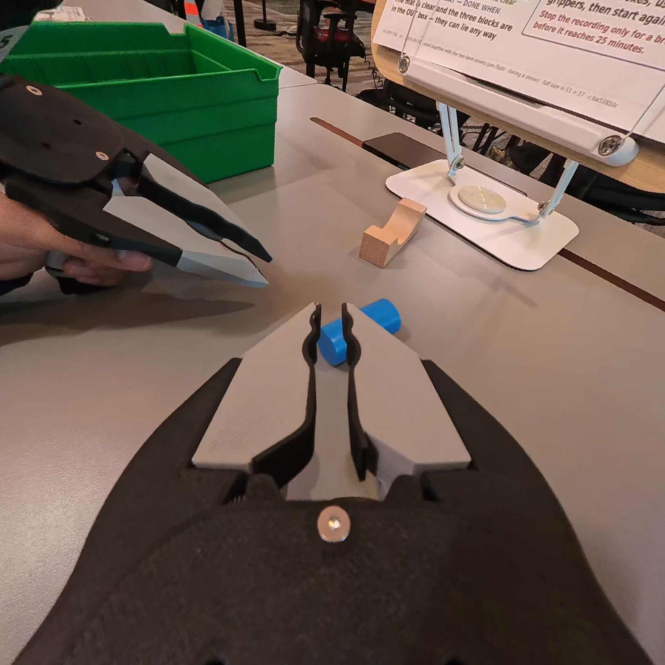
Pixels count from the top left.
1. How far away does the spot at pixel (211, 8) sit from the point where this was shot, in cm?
~307.2cm
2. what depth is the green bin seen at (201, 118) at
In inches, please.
~11.1in
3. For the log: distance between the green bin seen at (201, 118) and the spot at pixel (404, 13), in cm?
~21.9cm
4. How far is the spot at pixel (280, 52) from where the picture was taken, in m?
~3.774m
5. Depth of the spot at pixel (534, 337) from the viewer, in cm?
~25.1cm
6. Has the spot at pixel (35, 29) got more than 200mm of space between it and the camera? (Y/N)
Y
